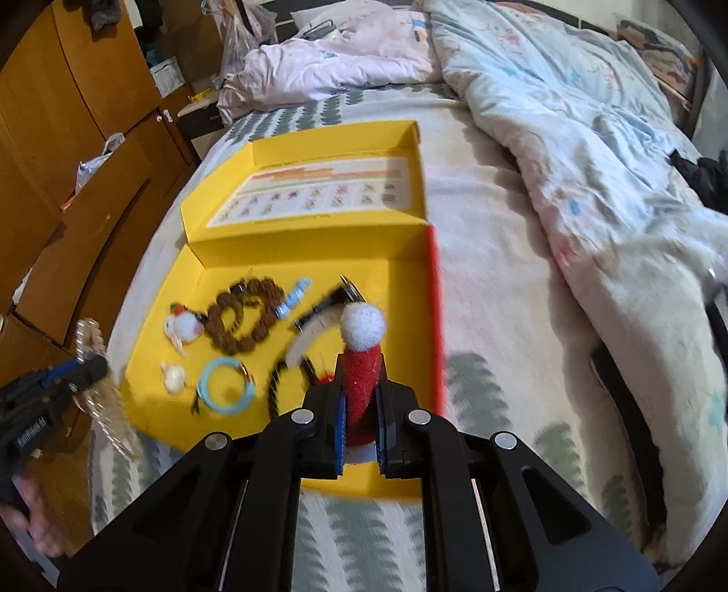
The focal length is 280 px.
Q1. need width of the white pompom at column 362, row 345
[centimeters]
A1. Somewhere near 1.4 centimeters.

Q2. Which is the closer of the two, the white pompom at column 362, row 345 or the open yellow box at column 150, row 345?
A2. Should be the white pompom.

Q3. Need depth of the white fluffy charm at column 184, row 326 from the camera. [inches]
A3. The camera is 11.3 inches from the white fluffy charm at column 184, row 326.

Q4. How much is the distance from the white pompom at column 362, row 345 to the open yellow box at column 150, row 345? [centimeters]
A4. Around 32.4 centimeters.

